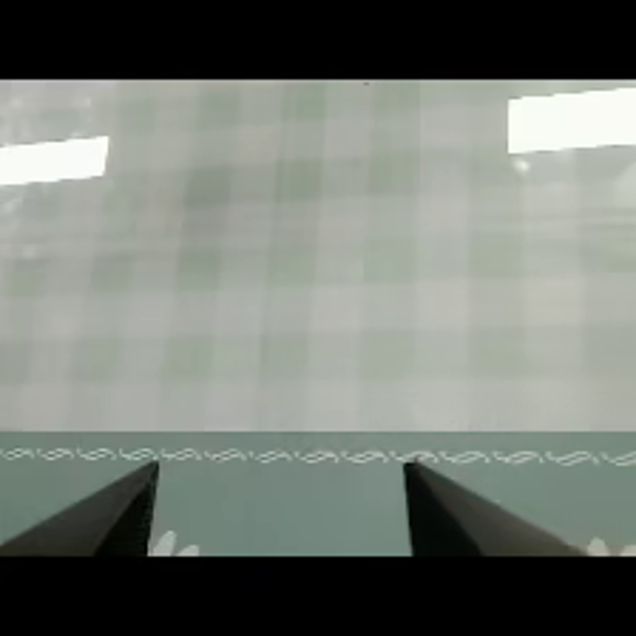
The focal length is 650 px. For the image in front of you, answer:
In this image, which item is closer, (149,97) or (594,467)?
(594,467)

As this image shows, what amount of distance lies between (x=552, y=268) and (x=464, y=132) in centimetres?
13.8

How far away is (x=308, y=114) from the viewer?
1.880ft

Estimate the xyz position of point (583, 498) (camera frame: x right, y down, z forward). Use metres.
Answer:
(0.205, 0.097, 0.436)

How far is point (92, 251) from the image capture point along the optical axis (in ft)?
1.919

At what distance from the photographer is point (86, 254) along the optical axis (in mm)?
585

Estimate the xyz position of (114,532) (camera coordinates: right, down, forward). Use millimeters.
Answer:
(-38, 43, 155)

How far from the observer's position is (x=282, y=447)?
0.492 meters

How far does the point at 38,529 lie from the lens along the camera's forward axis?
143 millimetres

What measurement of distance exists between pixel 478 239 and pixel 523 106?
0.122 meters

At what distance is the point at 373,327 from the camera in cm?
50.6

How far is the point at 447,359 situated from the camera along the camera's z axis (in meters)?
0.485

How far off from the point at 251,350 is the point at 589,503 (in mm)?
265

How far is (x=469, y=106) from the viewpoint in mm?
539

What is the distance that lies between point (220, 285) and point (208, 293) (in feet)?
0.039

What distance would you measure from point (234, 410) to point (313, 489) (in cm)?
8.9

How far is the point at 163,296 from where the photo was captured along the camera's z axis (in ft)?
1.826

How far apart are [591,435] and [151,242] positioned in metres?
0.382

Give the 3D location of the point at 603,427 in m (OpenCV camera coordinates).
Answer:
(0.224, 0.051, 0.447)

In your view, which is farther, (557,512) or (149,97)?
(149,97)
